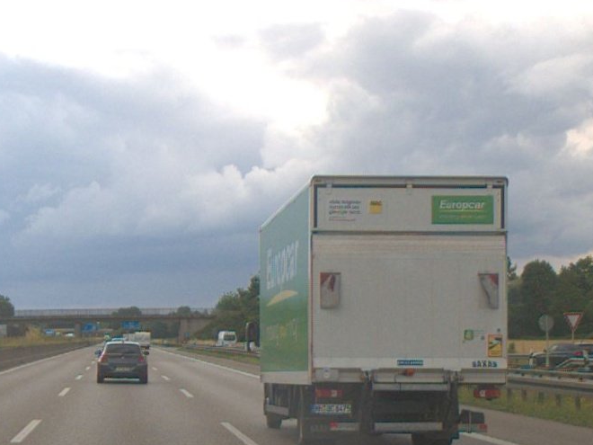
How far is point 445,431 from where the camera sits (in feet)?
57.4

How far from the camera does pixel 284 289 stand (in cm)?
2124

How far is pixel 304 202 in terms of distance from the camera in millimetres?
19524

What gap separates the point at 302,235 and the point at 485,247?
116 inches

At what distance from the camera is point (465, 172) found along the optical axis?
17.8 m

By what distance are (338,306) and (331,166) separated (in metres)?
1.59

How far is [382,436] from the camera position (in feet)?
58.5

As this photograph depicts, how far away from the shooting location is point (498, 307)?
17.7 m

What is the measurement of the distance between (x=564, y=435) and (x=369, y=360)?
7.66 meters

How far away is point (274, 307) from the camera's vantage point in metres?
23.2

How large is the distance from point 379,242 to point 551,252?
201 cm

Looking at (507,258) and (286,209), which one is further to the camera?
(286,209)

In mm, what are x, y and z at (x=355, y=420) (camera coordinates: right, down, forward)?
(783, 2502, 19322)

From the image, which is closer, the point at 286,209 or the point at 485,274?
the point at 485,274

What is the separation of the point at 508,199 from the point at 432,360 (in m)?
2.09

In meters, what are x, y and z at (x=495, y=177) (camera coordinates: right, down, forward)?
(2.37, -0.50, 17.89)

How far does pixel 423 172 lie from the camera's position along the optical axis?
17.8m

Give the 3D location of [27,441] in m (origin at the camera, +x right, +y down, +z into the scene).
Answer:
(-3.89, 3.02, 20.66)

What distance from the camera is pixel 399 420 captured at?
712 inches

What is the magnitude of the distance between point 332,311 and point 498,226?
2.24m
